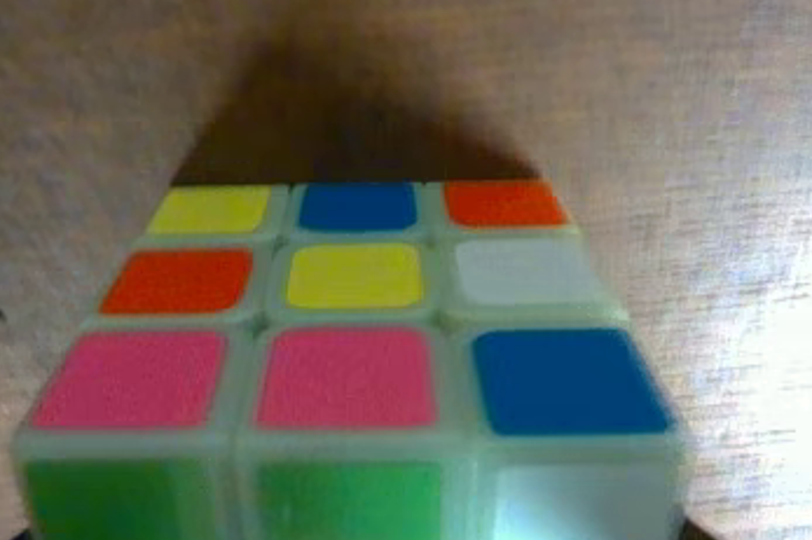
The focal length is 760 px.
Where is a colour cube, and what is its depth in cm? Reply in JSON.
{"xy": [347, 438], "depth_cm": 6.1}
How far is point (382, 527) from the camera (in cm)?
6.3
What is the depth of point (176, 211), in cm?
10.1
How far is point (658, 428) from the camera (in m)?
0.062
